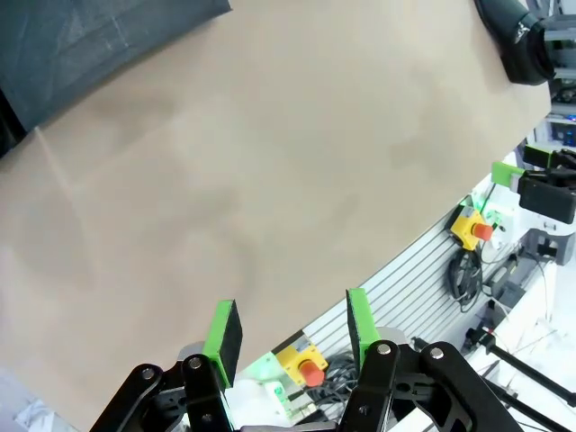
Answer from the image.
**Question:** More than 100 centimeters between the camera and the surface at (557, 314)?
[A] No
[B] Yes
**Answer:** [B] Yes

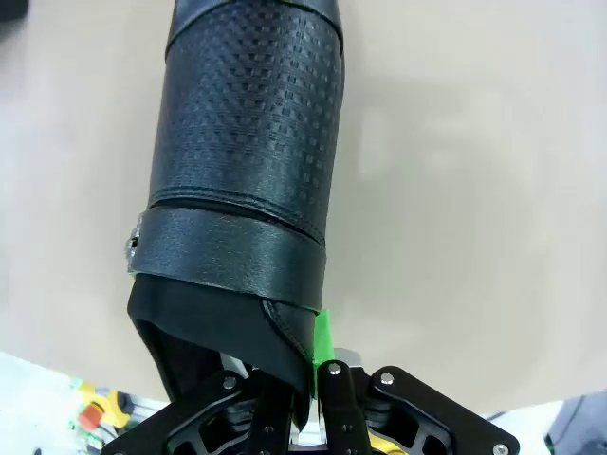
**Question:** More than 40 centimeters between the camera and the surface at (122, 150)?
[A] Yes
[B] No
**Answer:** [B] No

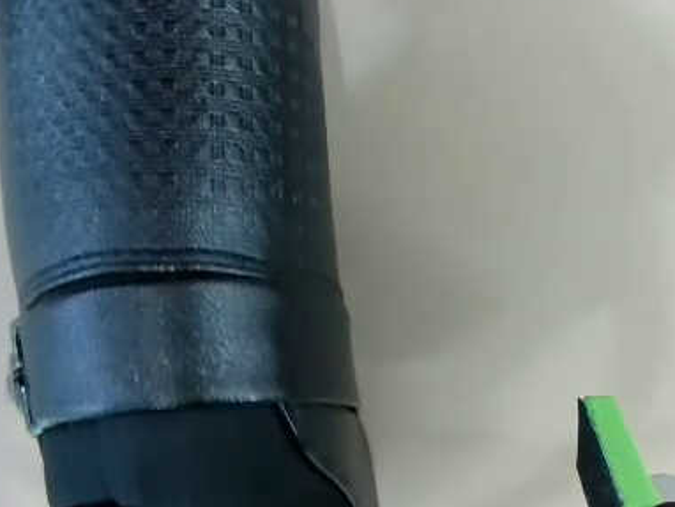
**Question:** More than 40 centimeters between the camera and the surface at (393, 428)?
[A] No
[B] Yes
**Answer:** [A] No

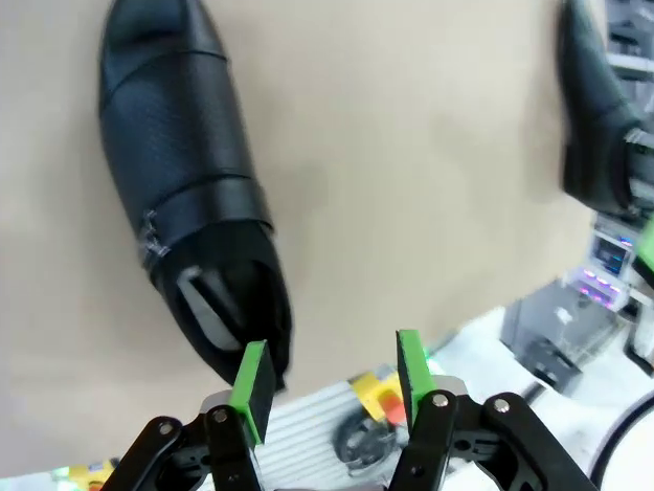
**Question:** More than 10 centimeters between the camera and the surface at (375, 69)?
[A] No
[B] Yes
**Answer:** [B] Yes

